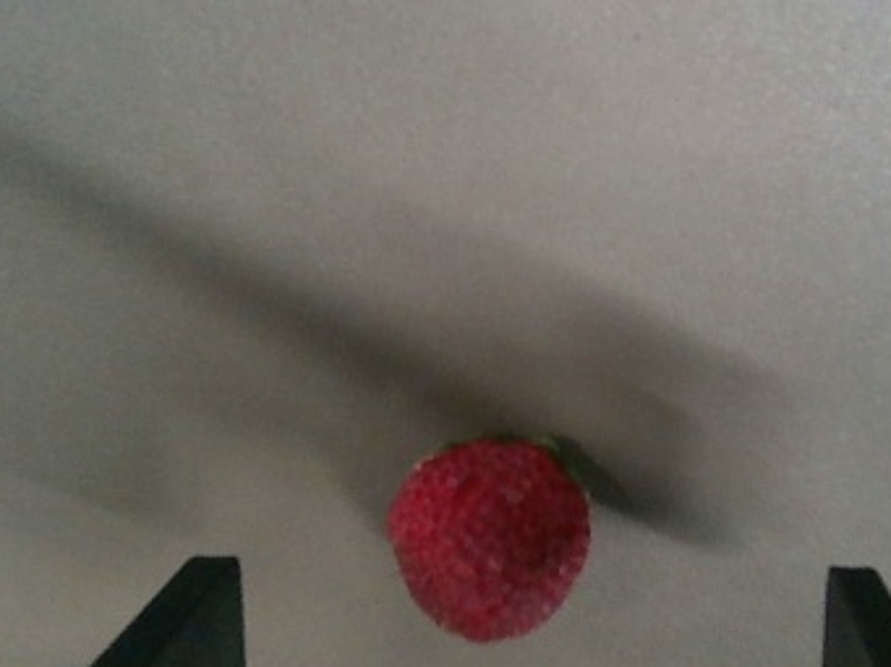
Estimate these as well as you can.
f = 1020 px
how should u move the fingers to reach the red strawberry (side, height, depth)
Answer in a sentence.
Your fingertips get to the red strawberry if you move the hand 0.2 inches left, 0.9 inches up and 0.4 inches back.
